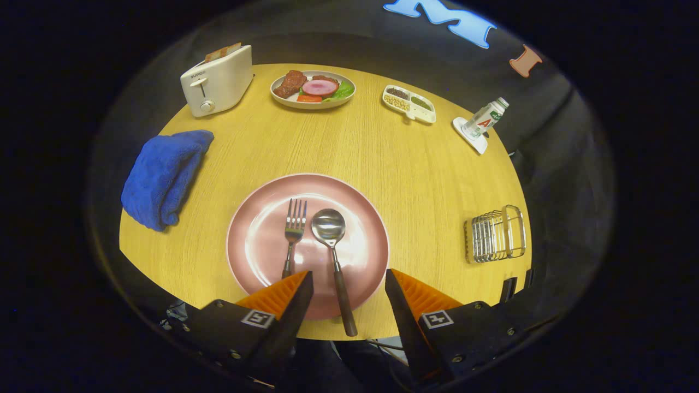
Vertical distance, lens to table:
24 cm.
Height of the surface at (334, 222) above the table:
2 cm.
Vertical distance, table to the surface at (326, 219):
2 cm.
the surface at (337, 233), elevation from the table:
2 cm.
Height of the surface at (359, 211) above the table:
2 cm.
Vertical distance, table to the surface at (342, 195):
2 cm.
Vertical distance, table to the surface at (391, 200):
0 cm.
